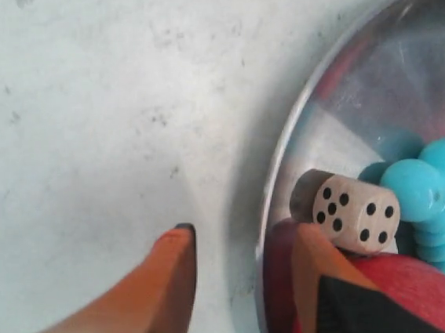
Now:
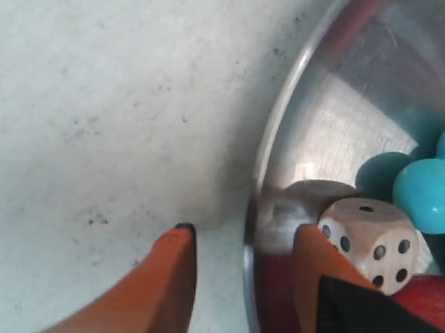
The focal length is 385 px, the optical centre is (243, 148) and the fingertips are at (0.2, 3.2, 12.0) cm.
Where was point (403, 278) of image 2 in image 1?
[384, 240]
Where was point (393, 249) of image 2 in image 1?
[381, 210]
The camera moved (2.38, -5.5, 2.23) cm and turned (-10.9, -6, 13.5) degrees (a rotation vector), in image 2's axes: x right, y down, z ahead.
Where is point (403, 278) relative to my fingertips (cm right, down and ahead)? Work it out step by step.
In image 1: (384, 240)
Lens distortion: small
With the camera's turn undone = (384, 240) rotated by (10.9, 6, -13.5) degrees = (438, 127)
Parallax in y = 127 - 278 = -151 px
Pixels from centre = 127 - 148 = -21 px
Depth = (focal length × move down - pixels from centre × move ahead) / parallax = (385 × (-5.5) - (-21) × 2.23) / (-151) = (-2117.5 - (-46.83)) / (-151) = -2070.67 / (-151) = 13.7 cm
Right of the camera = (x - centre x) × depth / focal length = (403 - 243) × 13.7 / 385 = 5.7 cm
Down from the camera = (y - centre y) × depth / focal length = (278 - 148) × 13.7 / 385 = 4.6 cm
Offset = (right, down, depth) - fingertips = (5.7, 4.6, 13.7) - (0.2, 3.2, 12.0) = (5.5, 1.4, 1.7) cm
Between the fingers? no
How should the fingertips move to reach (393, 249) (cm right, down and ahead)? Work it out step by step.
In image 1: (381, 210)
Lens distortion: small
With the camera's turn undone = (381, 210) rotated by (10.9, 6, -13.5) degrees = (430, 98)
Parallax in y = 98 - 249 = -151 px
Pixels from centre = 98 - 148 = -50 px
Depth = (focal length × move down - pixels from centre × move ahead) / parallax = (385 × (-5.5) - (-50) × 2.23) / (-151) = (-2117.5 - (-111.5)) / (-151) = -2006 / (-151) = 13.3 cm
Right of the camera = (x - centre x) × depth / focal length = (393 - 243) × 13.3 / 385 = 5.2 cm
Down from the camera = (y - centre y) × depth / focal length = (249 - 148) × 13.3 / 385 = 3.5 cm
Offset = (right, down, depth) - fingertips = (5.2, 3.5, 13.3) - (0.2, 3.2, 12.0) = (5.0, 0.3, 1.3) cm
Between the fingers? maybe
